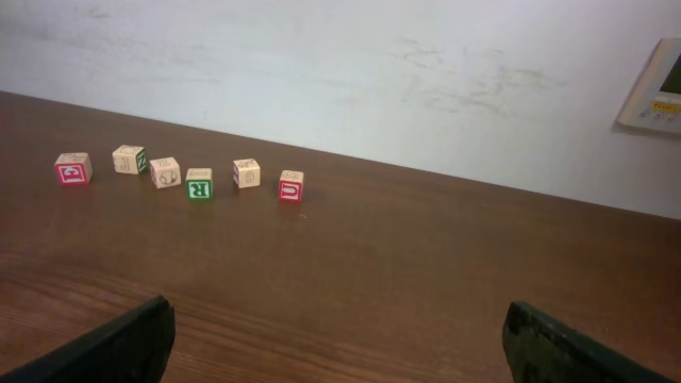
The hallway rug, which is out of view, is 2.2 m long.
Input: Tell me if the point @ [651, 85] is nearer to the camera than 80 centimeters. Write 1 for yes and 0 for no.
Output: 1
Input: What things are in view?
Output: Letter blocks, a brown wooden surface, a pale wall, a white device and gripper fingers
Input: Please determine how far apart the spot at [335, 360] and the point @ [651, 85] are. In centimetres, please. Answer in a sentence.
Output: The vector from the spot at [335, 360] to the point @ [651, 85] has a length of 59.3 centimeters.
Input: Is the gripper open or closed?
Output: It is open
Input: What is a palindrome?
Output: A palindrome is a word or phrase that reads the same forwards and backwards.
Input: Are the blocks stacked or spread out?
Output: The blocks are spread out in a loose row.
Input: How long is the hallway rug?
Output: 2.2 m
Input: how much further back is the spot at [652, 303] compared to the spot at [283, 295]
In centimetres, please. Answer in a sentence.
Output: Compared with the spot at [283, 295], the spot at [652, 303] is farther from the lens by 6.2 centimeters.
